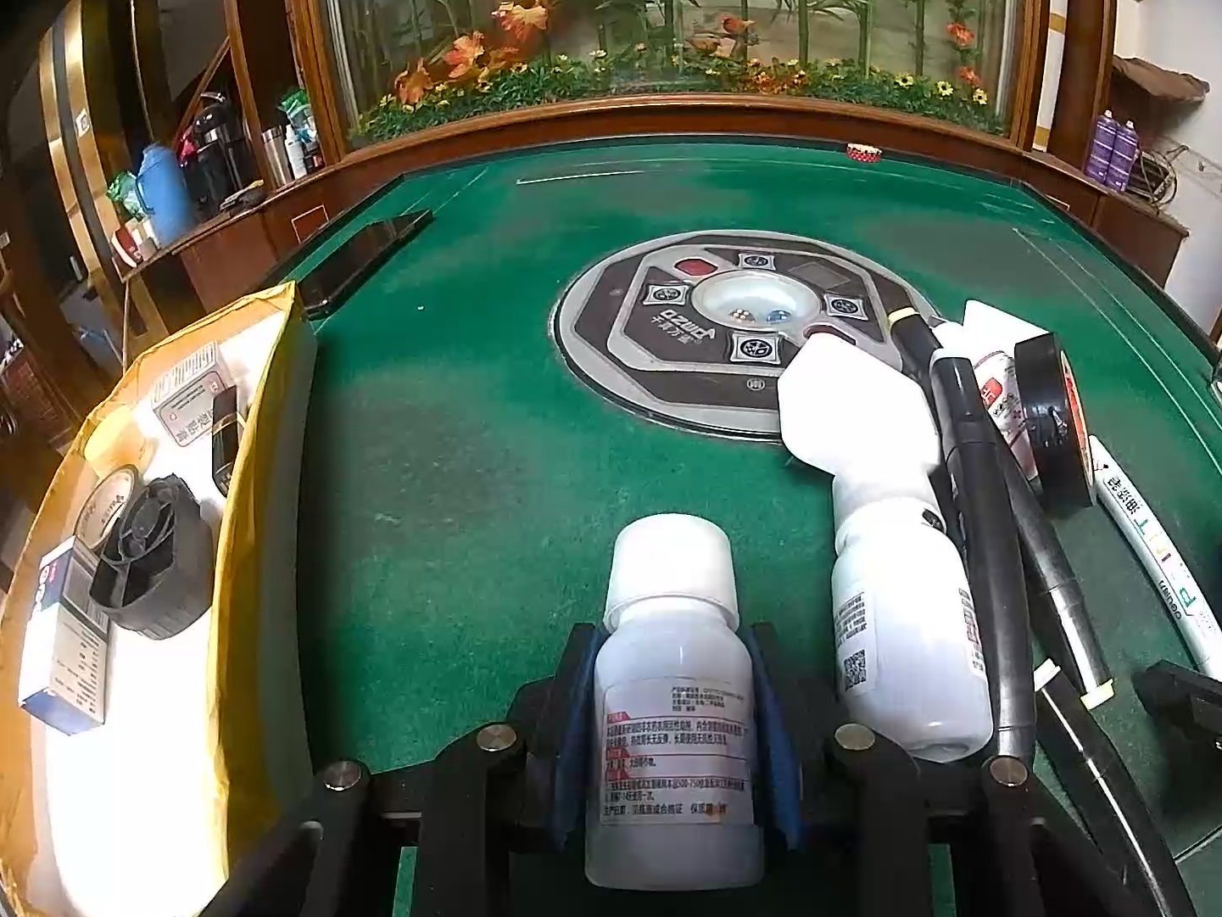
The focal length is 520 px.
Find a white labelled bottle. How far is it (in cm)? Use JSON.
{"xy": [674, 750], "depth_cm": 8.2}
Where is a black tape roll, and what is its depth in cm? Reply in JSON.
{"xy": [1051, 402], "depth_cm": 12.3}
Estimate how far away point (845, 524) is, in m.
0.124
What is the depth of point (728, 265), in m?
0.263
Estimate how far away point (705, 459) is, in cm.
17.2
